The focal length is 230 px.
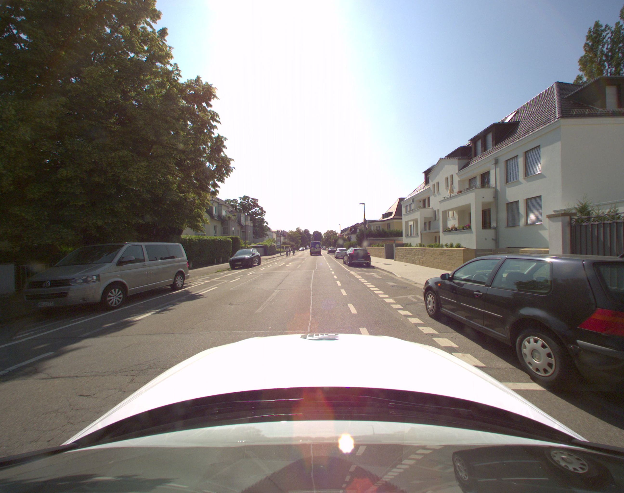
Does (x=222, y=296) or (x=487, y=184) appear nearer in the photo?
(x=222, y=296)

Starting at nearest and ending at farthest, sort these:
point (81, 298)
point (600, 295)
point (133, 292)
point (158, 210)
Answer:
1. point (600, 295)
2. point (81, 298)
3. point (133, 292)
4. point (158, 210)

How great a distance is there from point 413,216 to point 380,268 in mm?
15276

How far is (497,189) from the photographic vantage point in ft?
55.5

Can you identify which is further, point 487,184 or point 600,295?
point 487,184

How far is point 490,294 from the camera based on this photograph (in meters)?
3.43

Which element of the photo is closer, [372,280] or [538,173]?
[372,280]

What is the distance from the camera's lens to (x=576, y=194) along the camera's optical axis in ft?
41.2

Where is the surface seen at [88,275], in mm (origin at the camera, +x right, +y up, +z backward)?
(-5873, -770, -6018)

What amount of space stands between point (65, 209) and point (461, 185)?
2681cm

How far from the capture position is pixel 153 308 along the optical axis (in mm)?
6334

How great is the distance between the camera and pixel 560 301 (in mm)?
2463

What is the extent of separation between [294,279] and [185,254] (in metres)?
4.93

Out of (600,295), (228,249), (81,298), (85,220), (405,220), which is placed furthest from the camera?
(405,220)

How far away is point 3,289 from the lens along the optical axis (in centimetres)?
800

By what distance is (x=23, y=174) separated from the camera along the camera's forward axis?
7778mm

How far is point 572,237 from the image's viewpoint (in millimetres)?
6783

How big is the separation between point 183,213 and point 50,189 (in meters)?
5.46

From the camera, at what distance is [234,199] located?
6196 cm

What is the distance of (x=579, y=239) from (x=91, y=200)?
17.0 meters

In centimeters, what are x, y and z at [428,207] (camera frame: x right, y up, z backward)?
(1311, 433, -2719)

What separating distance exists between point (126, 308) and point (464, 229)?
2125 cm

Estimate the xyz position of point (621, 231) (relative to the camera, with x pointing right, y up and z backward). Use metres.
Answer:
(7.39, 0.32, -5.65)
